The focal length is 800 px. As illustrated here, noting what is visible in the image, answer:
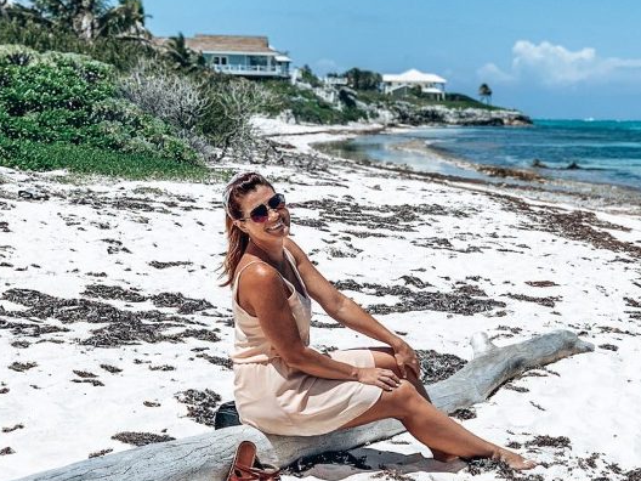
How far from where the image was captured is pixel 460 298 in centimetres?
922

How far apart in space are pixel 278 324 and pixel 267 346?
21 cm

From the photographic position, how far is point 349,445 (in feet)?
16.2

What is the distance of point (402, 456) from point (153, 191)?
10.2 metres

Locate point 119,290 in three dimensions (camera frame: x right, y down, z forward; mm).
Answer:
(-2079, 526, 8472)

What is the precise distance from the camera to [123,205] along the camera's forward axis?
12.6 m

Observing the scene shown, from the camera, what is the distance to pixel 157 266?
9626 mm

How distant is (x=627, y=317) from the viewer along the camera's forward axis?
873cm

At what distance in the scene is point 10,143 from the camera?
15675 millimetres

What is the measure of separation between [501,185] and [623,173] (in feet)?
42.3

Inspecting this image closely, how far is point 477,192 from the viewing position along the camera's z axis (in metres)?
21.6

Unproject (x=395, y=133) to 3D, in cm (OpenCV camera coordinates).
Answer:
(713, -1023, 7616)

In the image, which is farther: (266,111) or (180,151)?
(266,111)

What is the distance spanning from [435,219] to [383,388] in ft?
34.5

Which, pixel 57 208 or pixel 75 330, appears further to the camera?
pixel 57 208

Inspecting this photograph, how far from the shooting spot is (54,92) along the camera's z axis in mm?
19097

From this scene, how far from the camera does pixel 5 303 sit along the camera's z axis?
25.3ft

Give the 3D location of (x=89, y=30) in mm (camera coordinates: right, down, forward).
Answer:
(-12163, -11046, 43561)

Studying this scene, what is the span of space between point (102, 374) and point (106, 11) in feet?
139

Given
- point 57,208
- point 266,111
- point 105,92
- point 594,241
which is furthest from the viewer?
point 266,111

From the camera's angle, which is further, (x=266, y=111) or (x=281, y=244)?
(x=266, y=111)

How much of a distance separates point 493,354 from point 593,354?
1434mm

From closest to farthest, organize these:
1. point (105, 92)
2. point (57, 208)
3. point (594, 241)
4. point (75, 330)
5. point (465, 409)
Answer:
point (465, 409) < point (75, 330) < point (57, 208) < point (594, 241) < point (105, 92)
